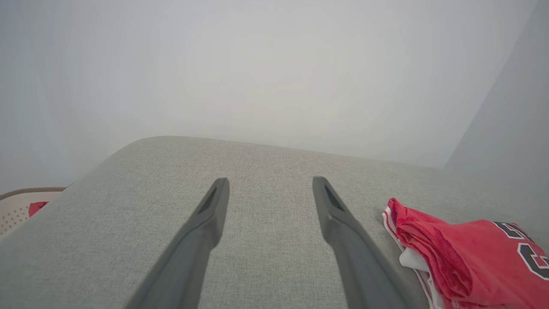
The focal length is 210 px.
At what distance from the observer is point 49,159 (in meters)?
0.674

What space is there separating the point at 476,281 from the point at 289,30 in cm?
57.1

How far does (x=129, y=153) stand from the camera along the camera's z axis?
397mm

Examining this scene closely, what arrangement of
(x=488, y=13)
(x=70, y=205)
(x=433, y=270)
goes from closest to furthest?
(x=433, y=270) < (x=70, y=205) < (x=488, y=13)

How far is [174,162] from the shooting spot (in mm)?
369

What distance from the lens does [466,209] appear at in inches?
12.24

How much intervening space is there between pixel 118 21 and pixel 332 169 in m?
0.625

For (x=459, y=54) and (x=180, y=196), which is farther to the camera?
(x=459, y=54)

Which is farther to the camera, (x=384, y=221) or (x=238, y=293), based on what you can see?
(x=384, y=221)

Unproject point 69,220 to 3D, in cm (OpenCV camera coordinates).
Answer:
(-25.3, 9.1, 25.0)

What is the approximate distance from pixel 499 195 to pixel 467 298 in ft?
1.017

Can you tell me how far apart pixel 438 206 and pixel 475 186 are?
0.130 m

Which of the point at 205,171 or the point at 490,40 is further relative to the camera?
the point at 490,40

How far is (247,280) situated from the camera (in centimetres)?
20.9

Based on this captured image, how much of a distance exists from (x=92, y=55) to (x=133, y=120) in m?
0.199

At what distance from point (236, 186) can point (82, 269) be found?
0.192 metres

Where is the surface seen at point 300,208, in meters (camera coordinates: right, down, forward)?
(0.037, 0.083, 0.287)

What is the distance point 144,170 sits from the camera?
1.138 feet

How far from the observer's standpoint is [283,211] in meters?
0.281

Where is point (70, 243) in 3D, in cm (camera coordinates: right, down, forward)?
(-22.6, 10.7, 22.3)

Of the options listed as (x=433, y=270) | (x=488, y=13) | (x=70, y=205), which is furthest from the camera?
(x=488, y=13)

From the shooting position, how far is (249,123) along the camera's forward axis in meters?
0.656

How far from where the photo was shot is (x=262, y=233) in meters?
0.253
